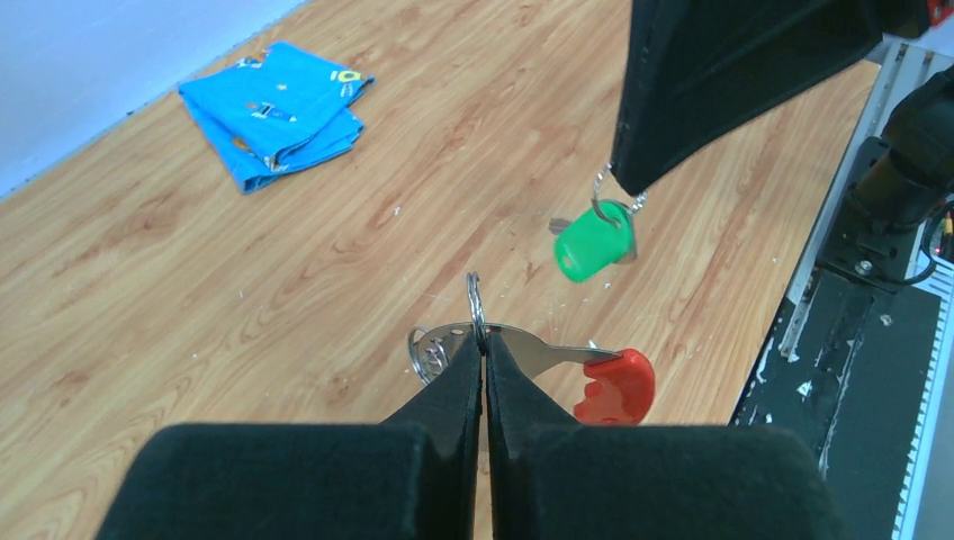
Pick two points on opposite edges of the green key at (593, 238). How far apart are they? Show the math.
Real size: about 2.0 cm
Edge pixels: (579, 216), (609, 263)
Size in pixels = sqrt((609 - 579)^2 + (263 - 216)^2) = 56 px
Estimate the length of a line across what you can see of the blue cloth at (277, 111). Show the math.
Real size: about 18.9 cm
Edge pixels: (211, 141), (363, 74)
Size in pixels = sqrt((363 - 211)^2 + (141 - 74)^2) = 166 px
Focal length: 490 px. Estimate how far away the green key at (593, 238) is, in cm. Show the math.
Depth = focal length * real size / size in pixels = 490 * 2.0 / 56 = 17.5 cm
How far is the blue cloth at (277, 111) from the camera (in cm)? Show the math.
Depth = focal length * real size / size in pixels = 490 * 18.9 / 166 = 55.8 cm
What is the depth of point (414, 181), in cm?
51.2
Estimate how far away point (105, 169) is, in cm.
52.6
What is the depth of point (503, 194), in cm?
50.3
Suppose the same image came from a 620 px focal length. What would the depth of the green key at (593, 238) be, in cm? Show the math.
Depth = focal length * real size / size in pixels = 620 * 2.0 / 56 = 22.1 cm
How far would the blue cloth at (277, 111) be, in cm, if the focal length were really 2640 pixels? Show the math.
Depth = focal length * real size / size in pixels = 2640 * 18.9 / 166 = 300.6 cm
